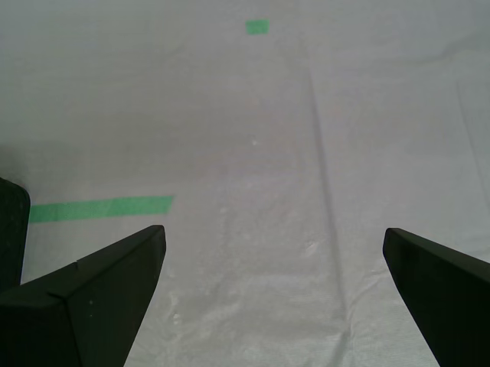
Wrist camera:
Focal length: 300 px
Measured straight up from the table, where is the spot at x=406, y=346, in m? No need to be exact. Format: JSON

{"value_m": 0.00}

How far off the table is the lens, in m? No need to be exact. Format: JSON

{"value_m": 0.31}

